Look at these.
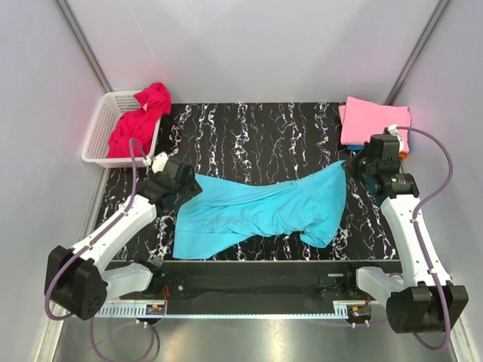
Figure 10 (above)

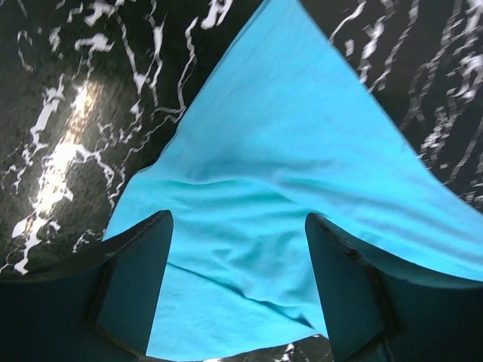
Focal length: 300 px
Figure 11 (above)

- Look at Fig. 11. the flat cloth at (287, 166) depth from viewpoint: 0.255 m
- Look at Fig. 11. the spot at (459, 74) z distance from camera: 0.282 m
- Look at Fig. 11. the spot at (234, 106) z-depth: 0.231 m
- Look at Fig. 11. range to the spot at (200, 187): 0.236 m
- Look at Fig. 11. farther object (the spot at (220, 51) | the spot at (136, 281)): the spot at (220, 51)
